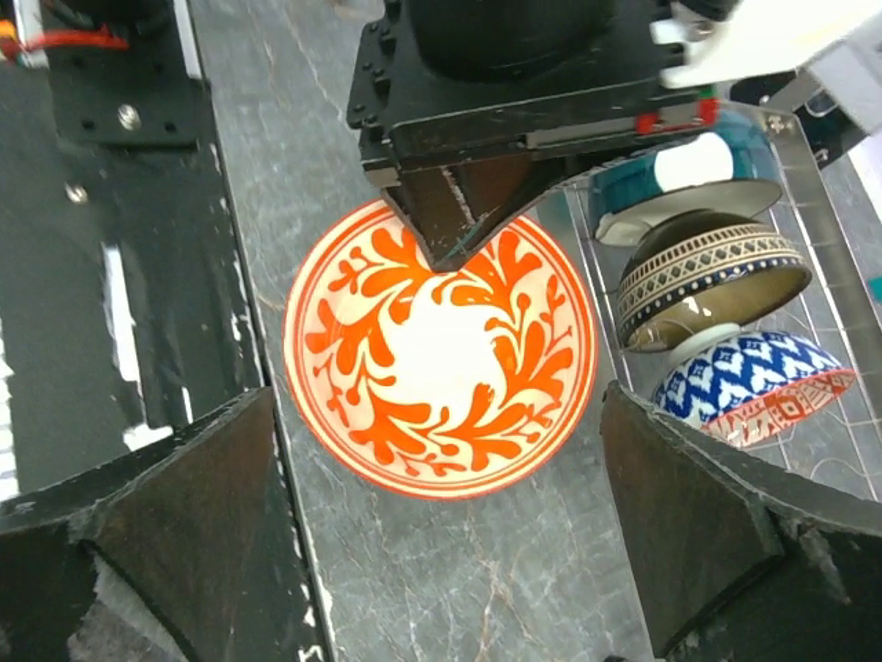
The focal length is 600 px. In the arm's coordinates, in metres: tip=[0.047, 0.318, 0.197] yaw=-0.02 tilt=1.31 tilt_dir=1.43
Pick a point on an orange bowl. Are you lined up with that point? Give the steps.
Orange bowl: at (440, 362)
Where the gripper would land if lowered vertically: (356, 451)
Gap right in the image ≈ 0.041 m
Gap up in the image ≈ 0.045 m
Image right, in the arm's axes = (cos(yaw), sin(yaw)) = (cos(-0.02), sin(-0.02)) = (1.000, -0.020)
Image up, in the arm's axes = (-sin(yaw), cos(yaw)) = (0.020, 1.000)
Move = gap right × image right + gap up × image up = 0.041 × (1.000, -0.020) + 0.045 × (0.020, 1.000) = (0.042, 0.044) m
Goal = tip + move = (0.047, 0.318) + (0.042, 0.044) = (0.089, 0.362) m
Distance to move = √(0.042² + 0.044²) = 0.061 m
Lined up (within 0.02 m)? 0.061 ≥ 0.02, so no
